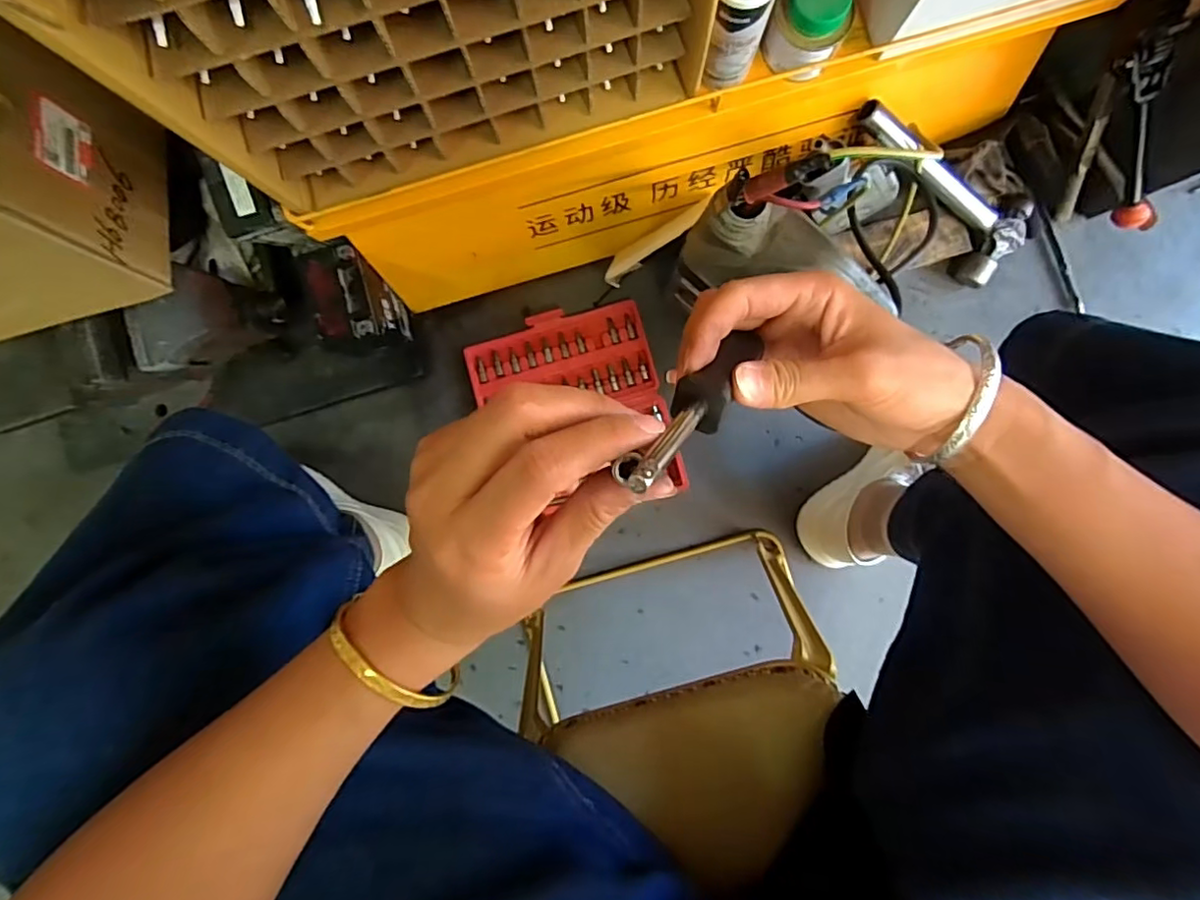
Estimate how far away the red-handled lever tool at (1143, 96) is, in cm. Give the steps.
Edge pixels: (1157, 27), (1128, 230)
Real size across the view ≈ 21.4 cm
Size in pixels = sqrt((1157 - 1128)^2 + (230 - 27)^2) = 205 px
Focal length ≈ 580 px
Distance from the camera = focal length * real size / size in pixels = 580 * 21.4 / 205 = 60.5 cm
